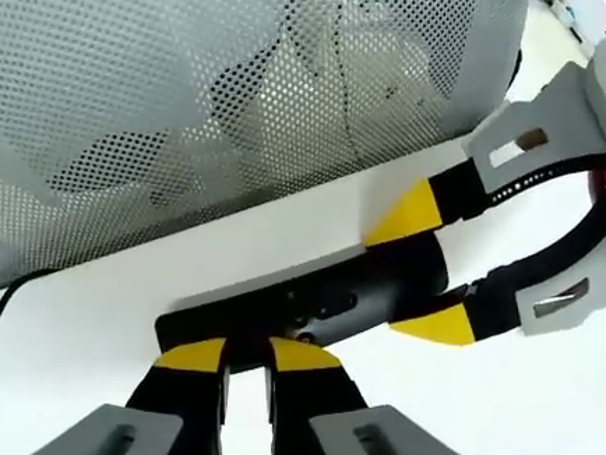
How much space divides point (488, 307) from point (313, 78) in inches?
5.33

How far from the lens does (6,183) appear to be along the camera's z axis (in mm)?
89

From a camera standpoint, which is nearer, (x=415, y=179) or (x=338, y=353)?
(x=338, y=353)

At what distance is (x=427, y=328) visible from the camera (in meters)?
0.13

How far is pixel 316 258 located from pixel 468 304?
8.2cm

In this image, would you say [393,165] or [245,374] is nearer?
[245,374]

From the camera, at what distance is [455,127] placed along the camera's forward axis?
20.0 centimetres

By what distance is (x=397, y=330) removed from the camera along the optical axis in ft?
0.48

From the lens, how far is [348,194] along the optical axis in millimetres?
164

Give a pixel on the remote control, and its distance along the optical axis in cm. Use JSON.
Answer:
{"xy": [306, 304], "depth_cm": 13.9}

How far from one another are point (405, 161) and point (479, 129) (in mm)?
73

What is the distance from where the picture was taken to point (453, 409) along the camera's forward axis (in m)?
0.15

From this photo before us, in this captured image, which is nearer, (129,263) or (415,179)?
(129,263)

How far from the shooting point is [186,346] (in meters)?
0.10

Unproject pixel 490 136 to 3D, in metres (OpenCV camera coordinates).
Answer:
(0.078, -0.034, 0.097)

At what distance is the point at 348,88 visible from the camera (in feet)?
0.48

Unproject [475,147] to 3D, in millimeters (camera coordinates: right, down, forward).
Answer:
(73, -31, 103)

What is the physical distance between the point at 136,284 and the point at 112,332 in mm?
33
